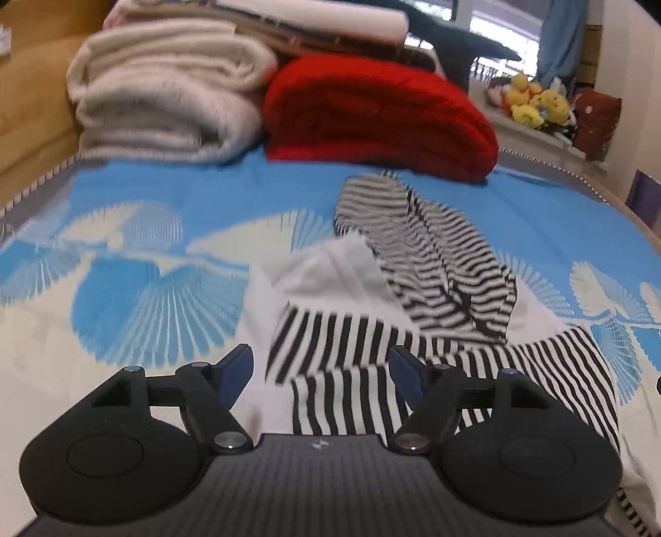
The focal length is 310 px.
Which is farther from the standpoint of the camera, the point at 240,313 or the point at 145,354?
the point at 240,313

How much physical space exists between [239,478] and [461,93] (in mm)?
788

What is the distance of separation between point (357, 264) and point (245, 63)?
22.07 inches

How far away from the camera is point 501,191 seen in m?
0.66

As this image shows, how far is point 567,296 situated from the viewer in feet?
1.24

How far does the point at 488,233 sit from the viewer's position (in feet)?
1.63

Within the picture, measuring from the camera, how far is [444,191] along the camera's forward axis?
61.0 cm

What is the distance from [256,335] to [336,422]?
0.373 ft

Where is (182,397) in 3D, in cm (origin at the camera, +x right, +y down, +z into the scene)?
(-4.2, 3.5, 7.8)

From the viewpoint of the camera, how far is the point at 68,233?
0.39 metres

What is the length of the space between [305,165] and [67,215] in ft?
1.68

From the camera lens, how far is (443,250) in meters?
0.42

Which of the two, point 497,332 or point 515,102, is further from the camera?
point 515,102

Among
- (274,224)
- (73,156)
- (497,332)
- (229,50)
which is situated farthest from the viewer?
(73,156)

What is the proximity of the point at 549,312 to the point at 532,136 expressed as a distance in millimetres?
1048

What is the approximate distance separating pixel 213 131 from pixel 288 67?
0.740 feet

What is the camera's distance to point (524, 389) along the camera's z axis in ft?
0.24

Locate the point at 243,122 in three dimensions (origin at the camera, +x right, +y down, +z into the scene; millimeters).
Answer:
(-173, -331, 579)

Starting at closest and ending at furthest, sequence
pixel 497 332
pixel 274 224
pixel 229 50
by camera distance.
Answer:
1. pixel 497 332
2. pixel 274 224
3. pixel 229 50

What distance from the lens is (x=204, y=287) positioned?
330 mm

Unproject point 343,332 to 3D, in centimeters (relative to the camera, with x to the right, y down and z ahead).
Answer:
(1.8, 5.1, 28.6)

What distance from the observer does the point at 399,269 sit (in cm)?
34.8

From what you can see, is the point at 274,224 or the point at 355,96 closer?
the point at 274,224
